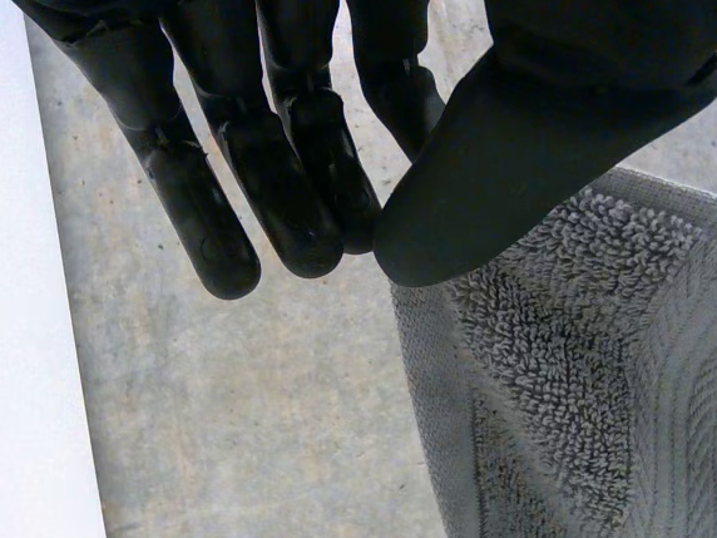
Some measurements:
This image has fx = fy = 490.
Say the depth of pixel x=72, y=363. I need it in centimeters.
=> About 59.7 centimeters from the camera.
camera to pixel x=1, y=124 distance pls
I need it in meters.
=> Maybe 0.581 meters.
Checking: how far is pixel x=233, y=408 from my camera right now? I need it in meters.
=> Approximately 0.617 meters.
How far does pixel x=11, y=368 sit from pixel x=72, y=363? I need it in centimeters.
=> About 10.9 centimeters apart.
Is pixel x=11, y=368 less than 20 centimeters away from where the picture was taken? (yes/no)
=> No
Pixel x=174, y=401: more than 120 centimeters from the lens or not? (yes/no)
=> No
